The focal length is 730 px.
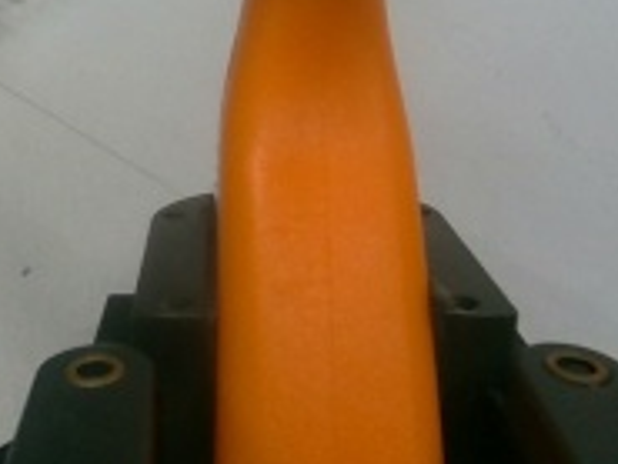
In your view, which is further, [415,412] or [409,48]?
[409,48]

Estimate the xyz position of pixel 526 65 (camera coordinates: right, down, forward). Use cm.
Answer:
(7.0, -5.5, 24.4)

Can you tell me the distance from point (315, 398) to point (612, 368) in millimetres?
29

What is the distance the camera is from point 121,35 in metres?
0.261

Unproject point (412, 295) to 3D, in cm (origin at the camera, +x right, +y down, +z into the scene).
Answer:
(1.1, 0.7, 8.0)

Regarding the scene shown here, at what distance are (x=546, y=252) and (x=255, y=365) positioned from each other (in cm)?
14.8

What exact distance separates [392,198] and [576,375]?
1.04 inches

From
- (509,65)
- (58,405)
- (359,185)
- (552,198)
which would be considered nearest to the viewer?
(58,405)

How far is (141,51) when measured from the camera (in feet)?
0.839

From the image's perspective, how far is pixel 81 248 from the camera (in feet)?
0.688

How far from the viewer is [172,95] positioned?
243 mm

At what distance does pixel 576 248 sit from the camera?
205 millimetres

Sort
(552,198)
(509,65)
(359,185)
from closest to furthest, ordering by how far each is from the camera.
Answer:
(359,185) → (552,198) → (509,65)

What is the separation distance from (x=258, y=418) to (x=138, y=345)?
0.58 inches

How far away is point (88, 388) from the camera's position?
67 mm

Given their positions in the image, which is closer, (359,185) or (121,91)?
(359,185)

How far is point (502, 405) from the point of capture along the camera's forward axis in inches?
3.00

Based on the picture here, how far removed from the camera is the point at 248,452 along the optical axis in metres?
0.071

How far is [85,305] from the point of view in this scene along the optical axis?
19.9 centimetres

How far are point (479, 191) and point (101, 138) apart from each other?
0.120m

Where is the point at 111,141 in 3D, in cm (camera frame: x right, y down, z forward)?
(-6.5, -3.0, 23.2)

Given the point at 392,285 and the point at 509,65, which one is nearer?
the point at 392,285

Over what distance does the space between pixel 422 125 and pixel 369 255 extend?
157 millimetres
